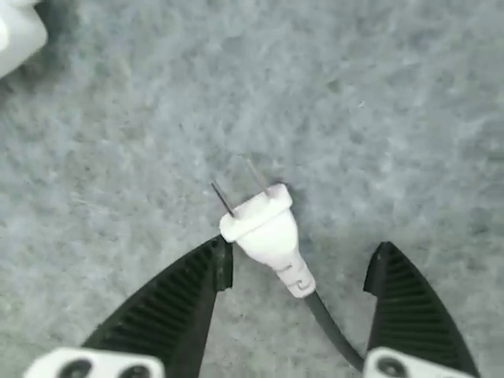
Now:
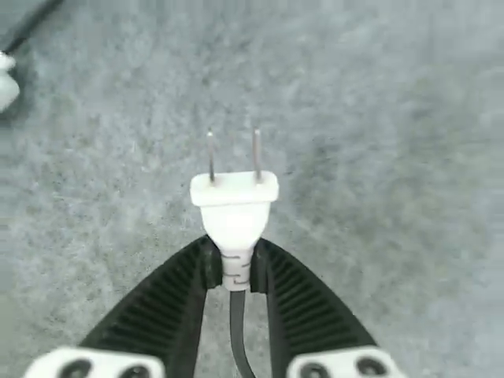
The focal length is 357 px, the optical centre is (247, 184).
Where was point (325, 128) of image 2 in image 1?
[496, 194]
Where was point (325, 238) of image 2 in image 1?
hidden
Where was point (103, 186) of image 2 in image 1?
[143, 199]
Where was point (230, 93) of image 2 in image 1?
[366, 108]
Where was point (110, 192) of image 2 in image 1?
[151, 209]
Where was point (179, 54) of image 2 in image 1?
[305, 30]
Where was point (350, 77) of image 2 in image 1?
out of view
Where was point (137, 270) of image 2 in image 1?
hidden
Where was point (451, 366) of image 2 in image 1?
out of view
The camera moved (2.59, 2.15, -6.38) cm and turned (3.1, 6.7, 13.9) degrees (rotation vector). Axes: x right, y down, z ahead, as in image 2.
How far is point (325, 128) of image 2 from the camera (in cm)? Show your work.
Same point in image 1: (496, 194)
Lens distortion: small
Corrected for the turn = (496, 194) rotated by (-3.1, -6.7, -13.9) degrees = (436, 161)
Shift in x = 436 - 325 = 111 px
Pixels from centre = 436 - 247 = 189 px
Depth = (focal length * move right - pixels from centre * move ahead) / shift = (357 * 2.59 - 189 * (-6.38)) / 111 = (924.63 - (-1205.82)) / 111 = 2130.45 / 111 = 19.2 cm
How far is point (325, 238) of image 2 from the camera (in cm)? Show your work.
Same point in image 1: hidden, so can't triangulate
Depth: about 21.8 cm
